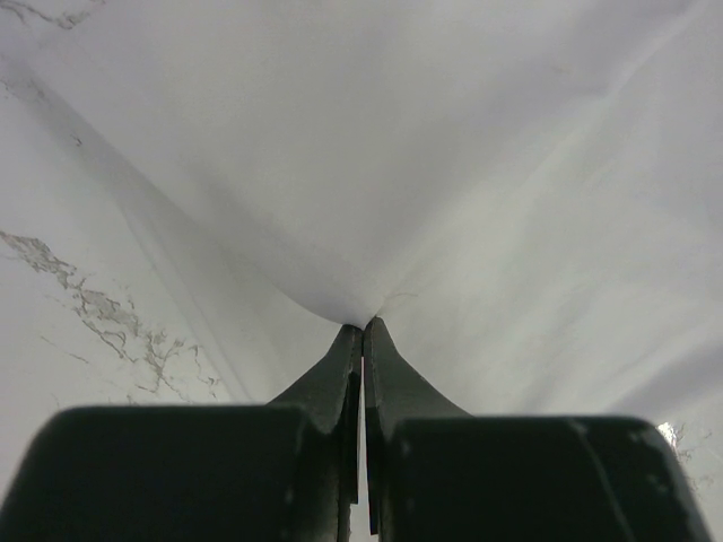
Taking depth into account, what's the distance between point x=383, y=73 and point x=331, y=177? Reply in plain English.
My estimate is 0.047m.
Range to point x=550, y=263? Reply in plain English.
Depth: 0.216m.
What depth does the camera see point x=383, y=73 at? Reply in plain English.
Its depth is about 0.178m.
